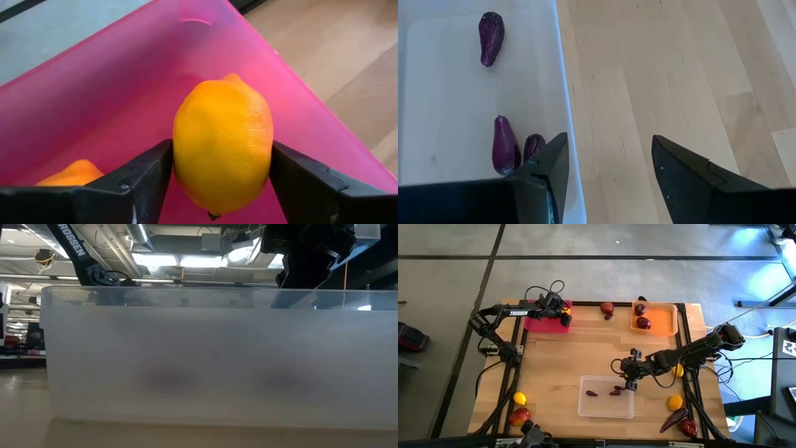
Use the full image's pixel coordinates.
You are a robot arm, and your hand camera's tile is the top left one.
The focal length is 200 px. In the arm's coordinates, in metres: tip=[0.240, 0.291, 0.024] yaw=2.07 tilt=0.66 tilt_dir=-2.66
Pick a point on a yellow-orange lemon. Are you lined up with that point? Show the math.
Yellow-orange lemon: pixel (222, 143)
Spot straight below the gripper: (219, 148)
Error right in the image ≈ -0.001 m
Error up in the image ≈ 0.000 m
Image right, in the arm's axes = (cos(yaw), sin(yaw)) = (cos(2.07), sin(2.07)) = (-0.479, 0.878)
Image up, in the arm's axes = (-sin(yaw), cos(yaw)) = (-0.878, -0.479)
Move = error right * image right + error up * image up = -0.001 * (-0.479, 0.878) + 0.000 * (-0.878, -0.479) = (0.000, -0.001) m
Target = tip + move = (0.240, 0.291) + (0.000, -0.001) = (0.240, 0.290) m
Length of the move = sqrt(0.000^2 + (-0.001)^2) = 0.001 m
Lined up (within 0.02 m)? 0.001 < 0.02, so yes
